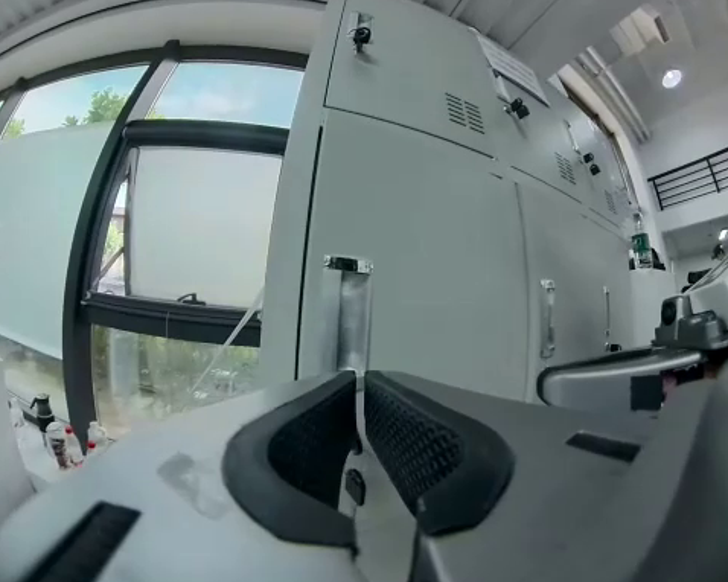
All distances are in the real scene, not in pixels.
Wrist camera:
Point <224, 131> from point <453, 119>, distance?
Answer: around 1005 millimetres
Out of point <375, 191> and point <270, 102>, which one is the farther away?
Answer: point <270, 102>
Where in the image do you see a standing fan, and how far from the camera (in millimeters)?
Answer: standing fan not found
